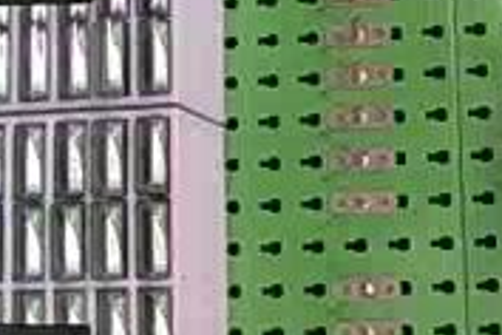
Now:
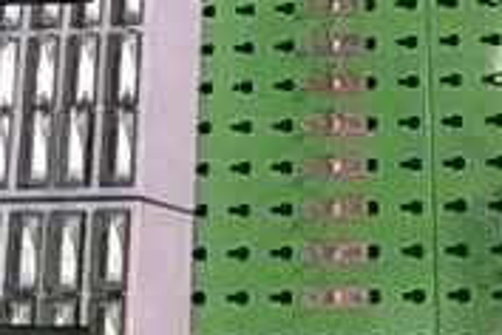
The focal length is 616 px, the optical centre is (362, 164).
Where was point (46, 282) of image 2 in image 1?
[94, 187]
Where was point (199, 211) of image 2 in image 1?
[230, 123]
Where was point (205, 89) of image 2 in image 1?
[230, 4]
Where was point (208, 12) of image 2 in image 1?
out of view
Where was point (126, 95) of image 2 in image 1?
[158, 4]
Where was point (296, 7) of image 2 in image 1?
out of view
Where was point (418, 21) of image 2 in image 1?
out of view
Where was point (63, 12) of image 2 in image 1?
out of view
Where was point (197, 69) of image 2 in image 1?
out of view
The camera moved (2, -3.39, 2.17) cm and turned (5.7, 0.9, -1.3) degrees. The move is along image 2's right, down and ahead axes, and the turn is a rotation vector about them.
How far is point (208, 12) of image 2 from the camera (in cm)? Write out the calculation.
In image 1: out of view, so can't triangulate
Depth ≈ 77.4 cm
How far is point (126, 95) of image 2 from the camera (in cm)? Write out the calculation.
In image 1: (158, 4)
Lens distortion: small
Without the rotation = (158, 4) rotated by (-5.7, -0.9, 1.3) degrees = (155, 63)
Parallax in y = 63 - 95 = -32 px
Pixels from centre = 63 - 164 = -101 px
Depth = (focal length × move down - pixels from centre × move ahead) / parallax = (616 × (-3.39) - (-101) × 2.17) / (-32) = (-2088.24 - (-219.17)) / (-32) = -1869.07 / (-32) = 58.4 cm
